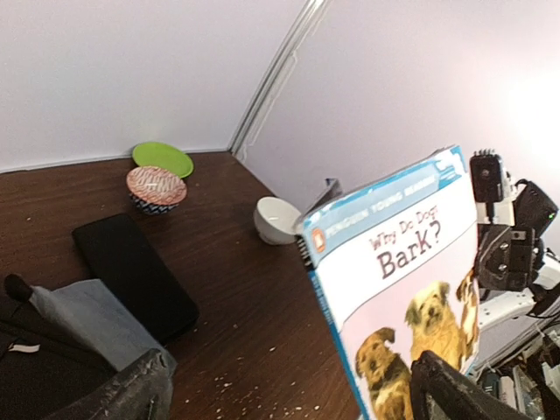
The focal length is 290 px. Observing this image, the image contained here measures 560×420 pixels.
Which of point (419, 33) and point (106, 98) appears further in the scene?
point (419, 33)

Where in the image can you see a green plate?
(162, 159)

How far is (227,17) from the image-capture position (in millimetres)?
568

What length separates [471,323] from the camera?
212 mm

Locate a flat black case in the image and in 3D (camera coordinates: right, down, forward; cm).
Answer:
(131, 274), at (-21.8, 7.7, 36.9)

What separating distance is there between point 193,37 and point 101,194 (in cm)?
39.1

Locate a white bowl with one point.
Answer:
[278, 219]

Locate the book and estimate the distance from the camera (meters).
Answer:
(411,289), 0.173 meters

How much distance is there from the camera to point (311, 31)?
2.401ft

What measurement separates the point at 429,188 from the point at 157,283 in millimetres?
360

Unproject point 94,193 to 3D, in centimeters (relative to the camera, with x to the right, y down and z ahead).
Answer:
(-36.5, -4.7, 47.7)

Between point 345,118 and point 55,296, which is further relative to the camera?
point 345,118

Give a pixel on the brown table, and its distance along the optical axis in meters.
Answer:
(254, 349), 0.417 meters

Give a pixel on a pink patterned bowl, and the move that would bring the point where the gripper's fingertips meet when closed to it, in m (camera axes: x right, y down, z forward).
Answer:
(156, 186), offset (-0.265, -0.117, 0.458)

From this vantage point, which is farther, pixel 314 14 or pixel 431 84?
pixel 314 14

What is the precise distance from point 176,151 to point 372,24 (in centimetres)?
61.1

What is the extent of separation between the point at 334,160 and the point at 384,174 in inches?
5.66

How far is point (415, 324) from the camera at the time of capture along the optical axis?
178 millimetres

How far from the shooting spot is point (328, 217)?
0.143m

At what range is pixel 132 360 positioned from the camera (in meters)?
0.250

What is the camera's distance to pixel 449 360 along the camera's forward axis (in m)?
0.201

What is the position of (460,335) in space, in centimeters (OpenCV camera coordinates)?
(14.5, 9.7, 20.4)

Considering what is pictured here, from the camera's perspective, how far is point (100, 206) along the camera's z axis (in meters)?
0.461
